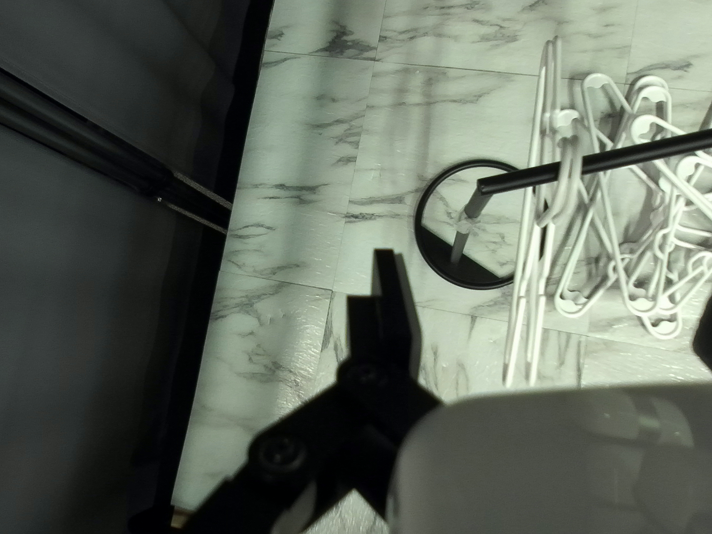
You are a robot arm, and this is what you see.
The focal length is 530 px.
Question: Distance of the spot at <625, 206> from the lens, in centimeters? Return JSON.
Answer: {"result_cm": 65.7}

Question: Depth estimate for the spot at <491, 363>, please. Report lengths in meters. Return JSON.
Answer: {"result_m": 0.654}

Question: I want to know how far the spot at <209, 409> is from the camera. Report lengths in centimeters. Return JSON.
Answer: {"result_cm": 69.3}

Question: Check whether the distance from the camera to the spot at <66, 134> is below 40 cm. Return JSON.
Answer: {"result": false}

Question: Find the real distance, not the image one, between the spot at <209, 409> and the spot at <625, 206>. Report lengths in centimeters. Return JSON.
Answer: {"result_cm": 56.7}

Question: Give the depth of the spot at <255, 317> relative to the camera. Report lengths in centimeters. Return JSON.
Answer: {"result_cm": 70.2}

